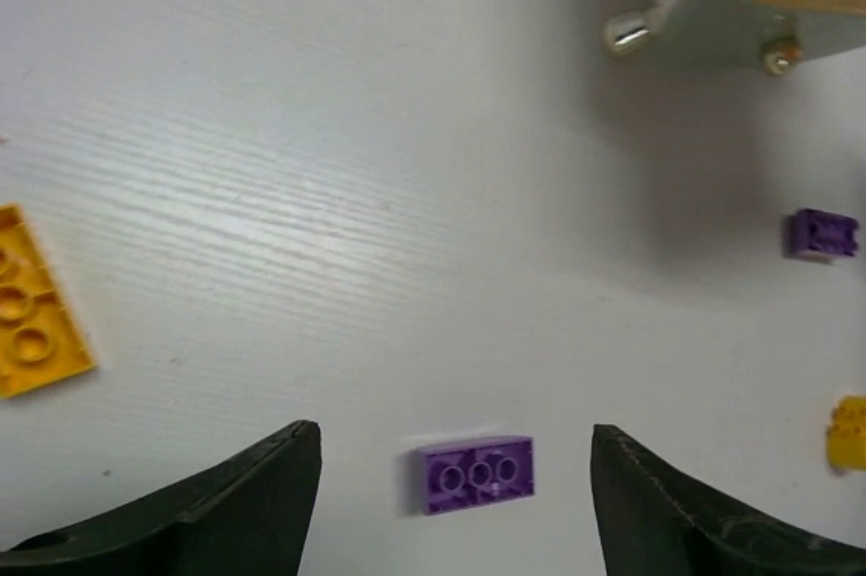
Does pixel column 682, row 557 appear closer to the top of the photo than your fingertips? no
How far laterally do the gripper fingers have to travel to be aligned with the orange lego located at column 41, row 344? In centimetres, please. 15.6 centimetres left
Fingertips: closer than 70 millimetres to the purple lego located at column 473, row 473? no
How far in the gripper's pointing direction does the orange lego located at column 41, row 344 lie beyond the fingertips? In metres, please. around 0.063 metres
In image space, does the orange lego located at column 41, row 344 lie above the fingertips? yes
